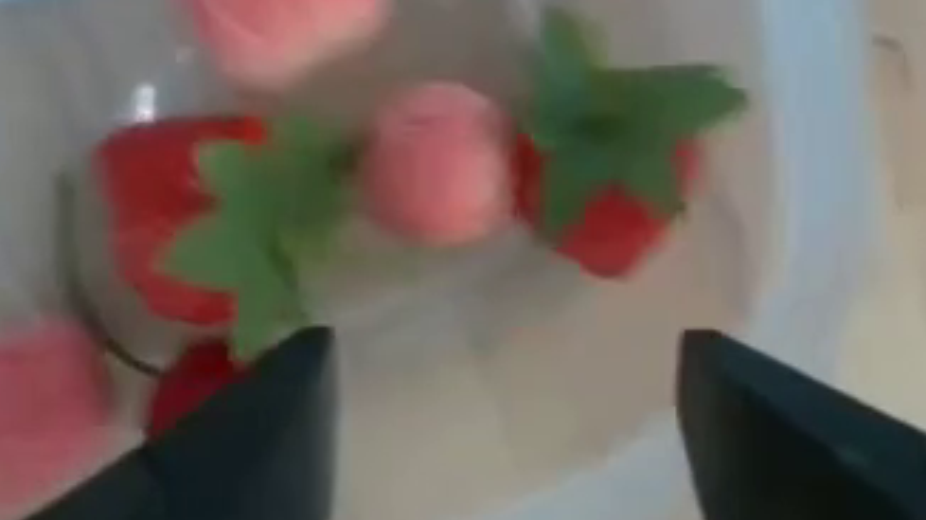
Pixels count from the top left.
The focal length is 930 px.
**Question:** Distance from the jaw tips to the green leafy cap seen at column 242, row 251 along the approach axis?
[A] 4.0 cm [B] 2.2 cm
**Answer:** B

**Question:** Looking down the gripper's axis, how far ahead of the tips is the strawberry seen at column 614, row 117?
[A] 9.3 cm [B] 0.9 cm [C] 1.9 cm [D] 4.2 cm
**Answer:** D

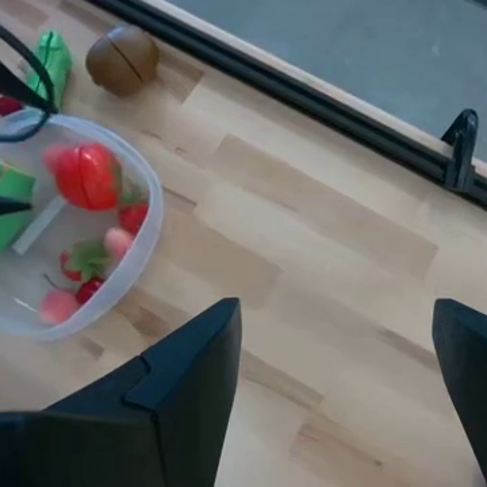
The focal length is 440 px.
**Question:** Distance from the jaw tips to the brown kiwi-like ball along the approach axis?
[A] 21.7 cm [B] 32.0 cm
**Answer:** B

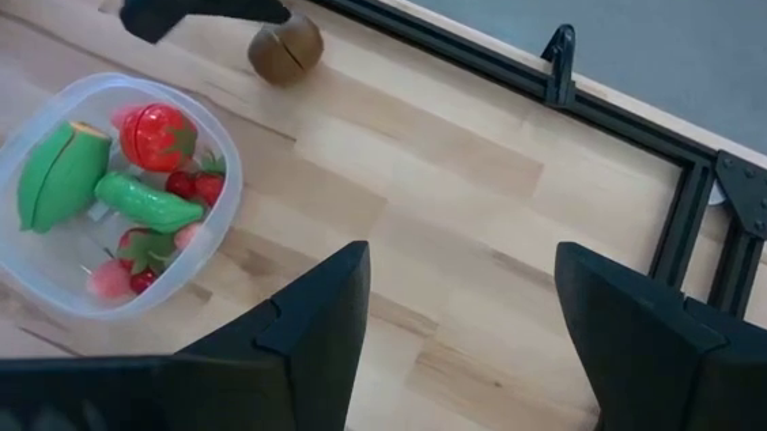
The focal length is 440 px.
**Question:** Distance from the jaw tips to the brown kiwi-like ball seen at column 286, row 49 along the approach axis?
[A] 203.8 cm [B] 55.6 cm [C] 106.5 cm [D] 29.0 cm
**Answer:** D

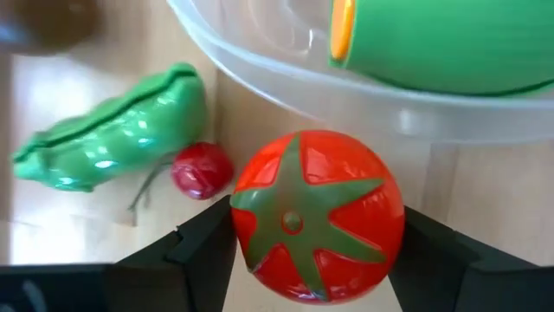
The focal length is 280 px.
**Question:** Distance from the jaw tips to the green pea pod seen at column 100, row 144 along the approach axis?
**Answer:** 0.9 cm

